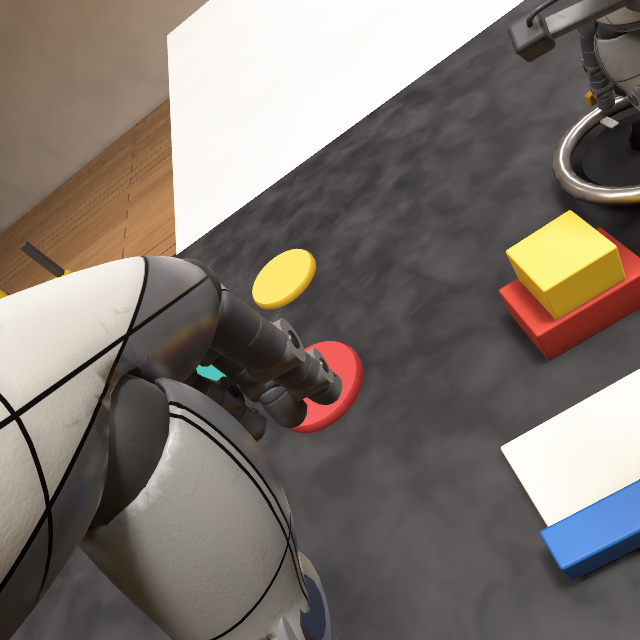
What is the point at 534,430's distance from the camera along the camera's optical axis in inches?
14.94

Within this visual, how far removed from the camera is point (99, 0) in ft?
14.320

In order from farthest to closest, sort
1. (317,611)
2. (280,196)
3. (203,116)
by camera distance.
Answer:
(203,116) → (280,196) → (317,611)

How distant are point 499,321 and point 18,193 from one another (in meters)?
5.691

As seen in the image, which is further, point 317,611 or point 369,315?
point 369,315

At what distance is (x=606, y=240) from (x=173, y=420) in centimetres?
36.1

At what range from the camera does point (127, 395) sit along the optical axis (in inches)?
3.29

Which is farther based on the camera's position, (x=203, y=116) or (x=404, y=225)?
(x=203, y=116)

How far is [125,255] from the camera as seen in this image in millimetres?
3184

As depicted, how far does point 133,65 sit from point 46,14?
0.718 meters

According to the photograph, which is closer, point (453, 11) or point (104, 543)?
point (104, 543)

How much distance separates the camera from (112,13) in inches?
174.72

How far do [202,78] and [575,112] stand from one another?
118.9 cm

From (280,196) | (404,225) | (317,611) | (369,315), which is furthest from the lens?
(280,196)

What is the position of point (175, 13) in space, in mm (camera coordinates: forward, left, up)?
(4537, 1209, 2564)

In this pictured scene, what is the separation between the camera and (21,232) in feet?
16.056

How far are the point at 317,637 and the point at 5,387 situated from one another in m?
0.074

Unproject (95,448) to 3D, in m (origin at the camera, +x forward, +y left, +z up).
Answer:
(0.073, 0.030, -0.017)

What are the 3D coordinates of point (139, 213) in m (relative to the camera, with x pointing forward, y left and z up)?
(3.489, 1.161, 0.685)

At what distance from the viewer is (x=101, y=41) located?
4.540 meters

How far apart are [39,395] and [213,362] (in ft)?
0.445

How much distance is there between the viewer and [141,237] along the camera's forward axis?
3.217 m

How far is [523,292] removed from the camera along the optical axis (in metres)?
0.422
